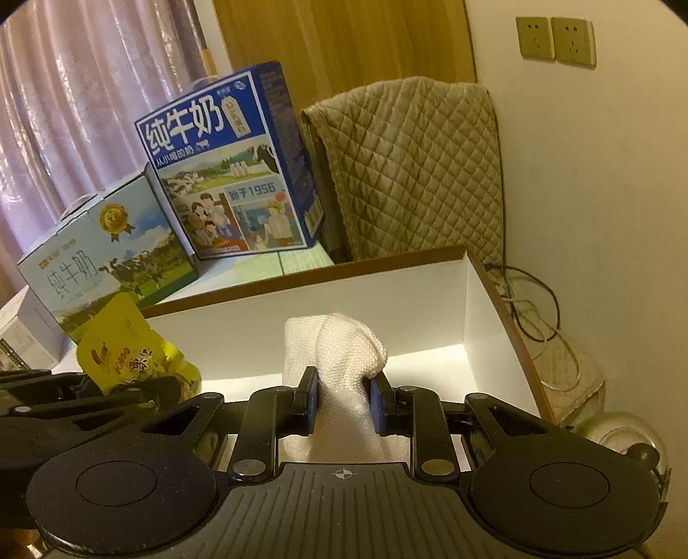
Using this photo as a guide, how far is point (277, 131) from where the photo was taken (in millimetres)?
372

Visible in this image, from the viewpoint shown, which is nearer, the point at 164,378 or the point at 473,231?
the point at 164,378

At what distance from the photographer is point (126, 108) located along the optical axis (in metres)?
0.925

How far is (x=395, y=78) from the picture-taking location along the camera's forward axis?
51.4cm

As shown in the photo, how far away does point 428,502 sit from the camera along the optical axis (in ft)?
0.157

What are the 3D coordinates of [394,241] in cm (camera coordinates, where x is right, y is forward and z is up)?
(10.0, 62.1, 11.2)

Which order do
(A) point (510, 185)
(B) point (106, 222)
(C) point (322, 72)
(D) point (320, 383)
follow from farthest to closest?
(A) point (510, 185) → (C) point (322, 72) → (B) point (106, 222) → (D) point (320, 383)

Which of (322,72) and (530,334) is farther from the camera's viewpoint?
(530,334)

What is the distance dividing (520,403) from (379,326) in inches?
5.73

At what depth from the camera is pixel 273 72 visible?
35.5cm

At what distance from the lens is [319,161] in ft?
1.678

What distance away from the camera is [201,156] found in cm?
39.9

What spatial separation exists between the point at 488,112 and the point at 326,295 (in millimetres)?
601

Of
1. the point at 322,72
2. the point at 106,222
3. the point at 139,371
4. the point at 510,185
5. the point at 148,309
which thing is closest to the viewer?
the point at 139,371

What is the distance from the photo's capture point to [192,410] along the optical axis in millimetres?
82

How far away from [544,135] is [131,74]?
1.419m

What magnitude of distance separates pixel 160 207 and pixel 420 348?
40.6 cm

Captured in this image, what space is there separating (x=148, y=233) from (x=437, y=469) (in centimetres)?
49.5

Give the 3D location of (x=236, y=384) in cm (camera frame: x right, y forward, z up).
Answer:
(-11.5, 32.7, -9.3)

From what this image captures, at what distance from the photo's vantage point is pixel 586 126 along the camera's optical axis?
383 millimetres

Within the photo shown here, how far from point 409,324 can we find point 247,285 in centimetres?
14.2

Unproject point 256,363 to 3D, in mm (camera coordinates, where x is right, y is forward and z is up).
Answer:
(-88, 314, -67)
